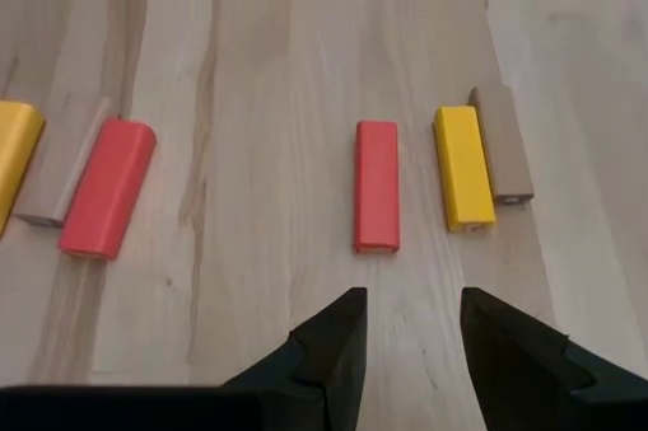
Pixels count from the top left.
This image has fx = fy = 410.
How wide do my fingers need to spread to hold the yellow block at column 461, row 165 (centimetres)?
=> ~2.7 centimetres
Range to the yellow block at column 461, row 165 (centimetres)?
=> ~23.3 centimetres
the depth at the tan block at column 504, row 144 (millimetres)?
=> ~241 millimetres
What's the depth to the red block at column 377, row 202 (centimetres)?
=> ~22.1 centimetres
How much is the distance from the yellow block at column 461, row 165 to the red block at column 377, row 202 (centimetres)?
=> ~5.3 centimetres
